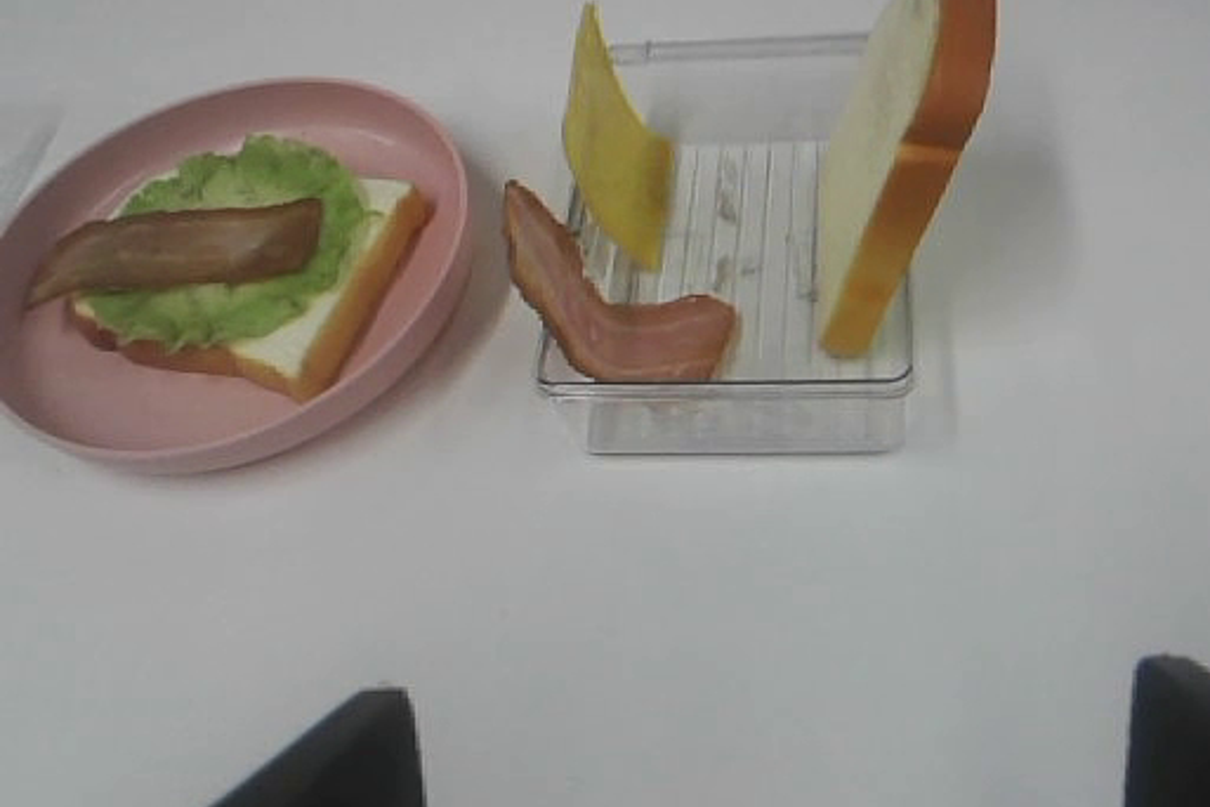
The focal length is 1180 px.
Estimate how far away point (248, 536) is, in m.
0.441
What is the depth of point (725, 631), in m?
0.400
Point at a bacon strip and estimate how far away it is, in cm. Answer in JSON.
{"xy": [218, 244], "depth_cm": 48.7}
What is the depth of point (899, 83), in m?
0.395
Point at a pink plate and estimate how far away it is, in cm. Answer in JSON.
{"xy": [123, 414], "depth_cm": 47.1}
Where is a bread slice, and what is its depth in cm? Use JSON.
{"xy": [913, 102], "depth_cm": 37.5}
